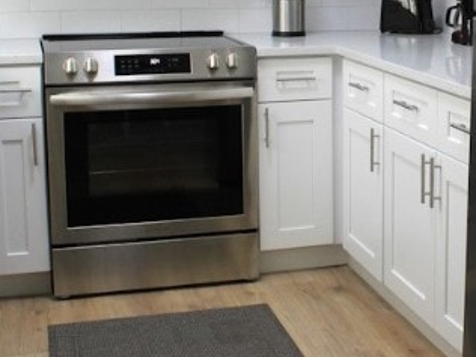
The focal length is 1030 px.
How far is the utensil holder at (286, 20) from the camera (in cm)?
453.1
